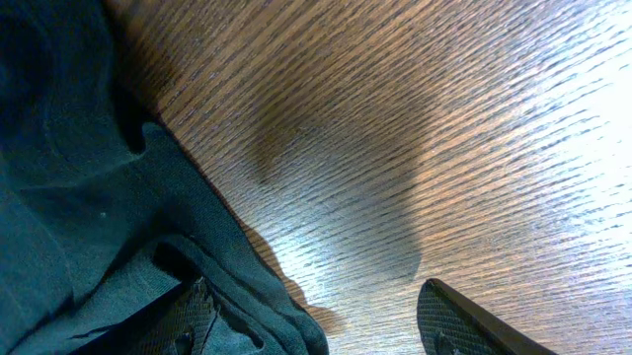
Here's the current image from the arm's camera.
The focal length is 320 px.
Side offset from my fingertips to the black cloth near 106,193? 7.5 centimeters to the left.
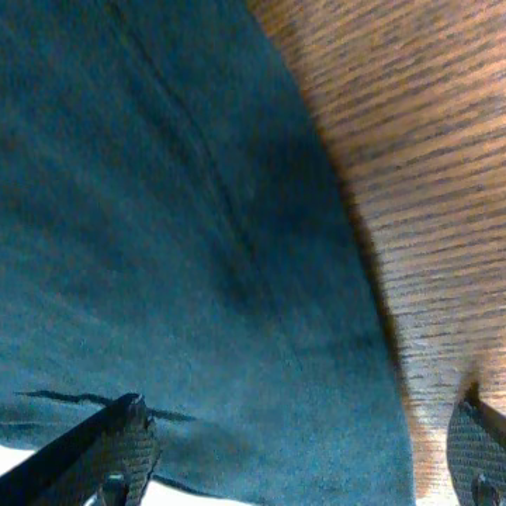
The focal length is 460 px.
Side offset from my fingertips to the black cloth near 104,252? 4.5 centimeters to the left.
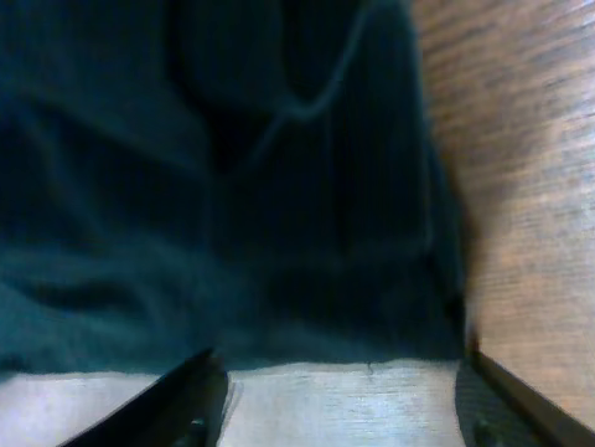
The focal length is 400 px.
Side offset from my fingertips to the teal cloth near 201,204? 3.1 centimeters to the left.
